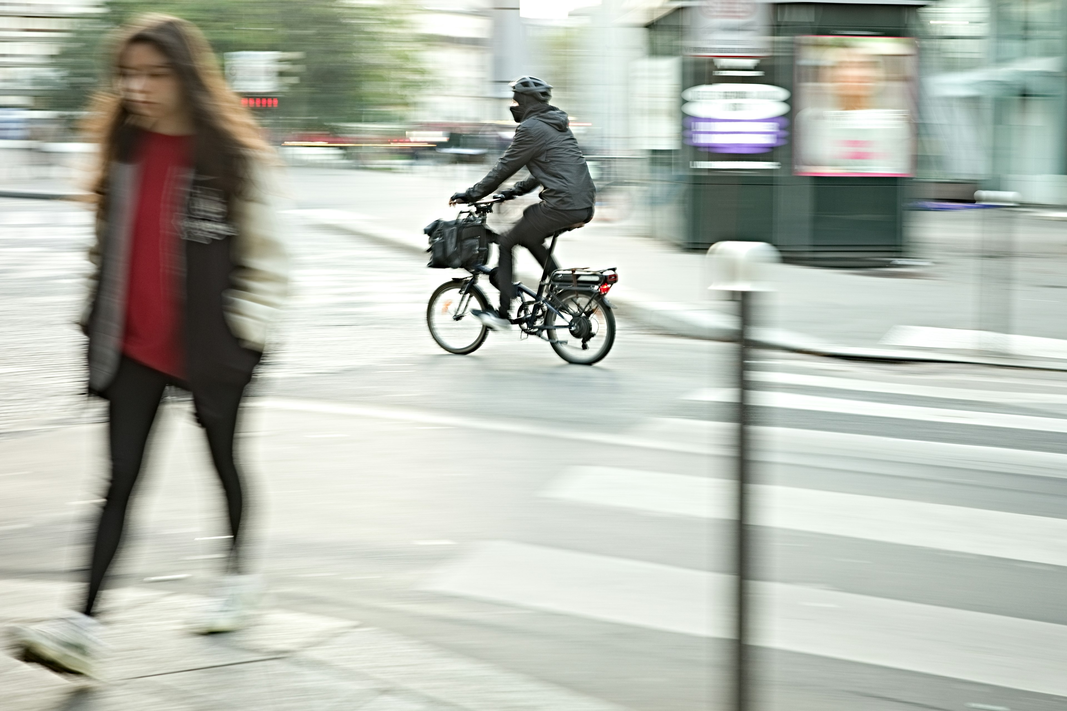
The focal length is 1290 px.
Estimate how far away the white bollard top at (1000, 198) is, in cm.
996.9
